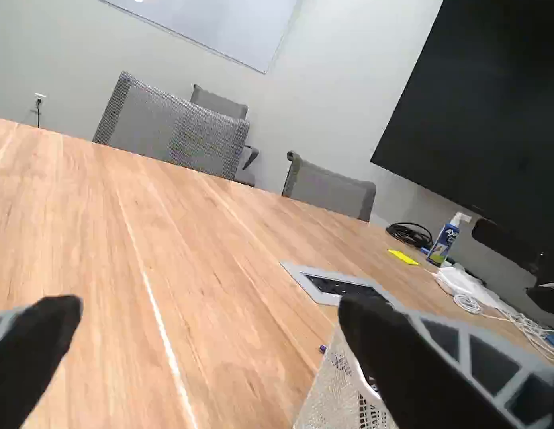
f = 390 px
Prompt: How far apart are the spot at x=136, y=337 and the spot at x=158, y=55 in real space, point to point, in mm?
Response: That's roughly 2484 mm.

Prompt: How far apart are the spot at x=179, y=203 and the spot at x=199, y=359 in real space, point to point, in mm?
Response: That's roughly 435 mm.

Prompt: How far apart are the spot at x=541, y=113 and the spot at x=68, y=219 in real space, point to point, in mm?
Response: That's roughly 1356 mm.

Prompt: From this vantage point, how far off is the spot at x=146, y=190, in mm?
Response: 715 mm.

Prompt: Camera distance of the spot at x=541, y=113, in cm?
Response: Around 119.2 cm.

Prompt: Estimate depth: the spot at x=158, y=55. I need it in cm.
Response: Its depth is about 242.6 cm.

